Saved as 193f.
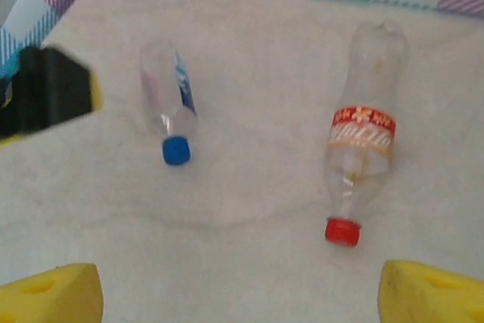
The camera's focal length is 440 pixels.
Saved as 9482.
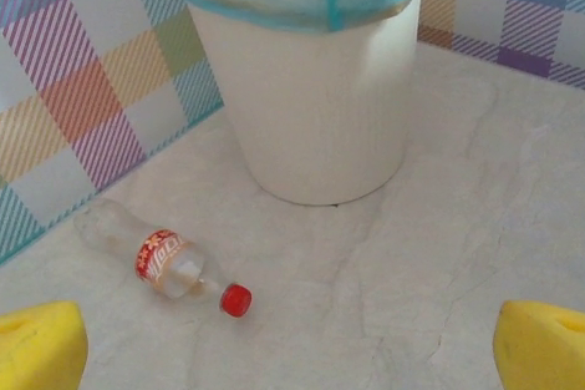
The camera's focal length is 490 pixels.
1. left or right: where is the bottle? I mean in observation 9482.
left
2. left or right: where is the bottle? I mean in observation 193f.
right
